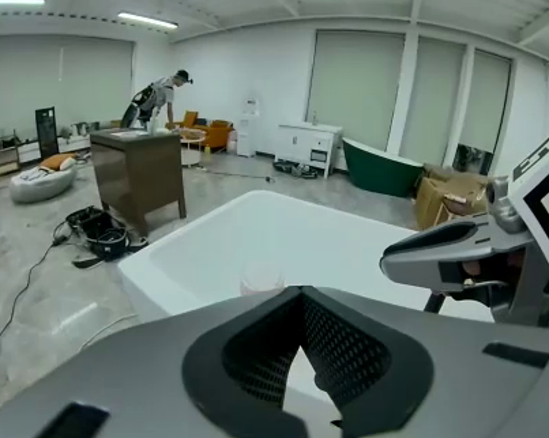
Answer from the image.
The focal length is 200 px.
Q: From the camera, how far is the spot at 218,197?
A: 2.30m.
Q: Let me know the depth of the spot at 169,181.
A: 1.56m.
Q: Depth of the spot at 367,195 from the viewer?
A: 2.72m.
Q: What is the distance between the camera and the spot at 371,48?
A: 2.39m.
